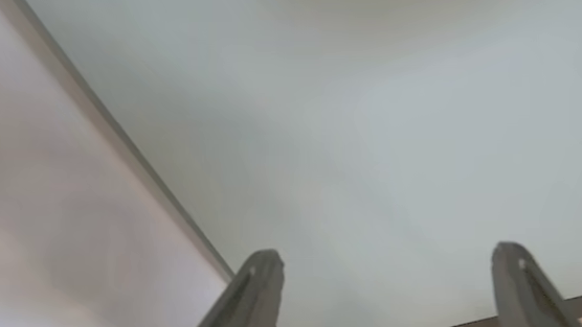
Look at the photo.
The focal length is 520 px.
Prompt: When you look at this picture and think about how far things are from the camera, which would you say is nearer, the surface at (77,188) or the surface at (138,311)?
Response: the surface at (77,188)

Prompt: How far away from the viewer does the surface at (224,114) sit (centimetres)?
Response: approx. 26.9 cm

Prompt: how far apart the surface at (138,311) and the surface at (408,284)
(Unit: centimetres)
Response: approx. 19.6 cm

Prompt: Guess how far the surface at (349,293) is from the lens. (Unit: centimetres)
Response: approx. 37.9 cm

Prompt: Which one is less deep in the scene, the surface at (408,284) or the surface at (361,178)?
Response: the surface at (361,178)

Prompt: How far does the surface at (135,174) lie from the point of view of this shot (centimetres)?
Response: approx. 29.6 cm

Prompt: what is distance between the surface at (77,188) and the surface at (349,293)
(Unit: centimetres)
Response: approx. 19.3 cm

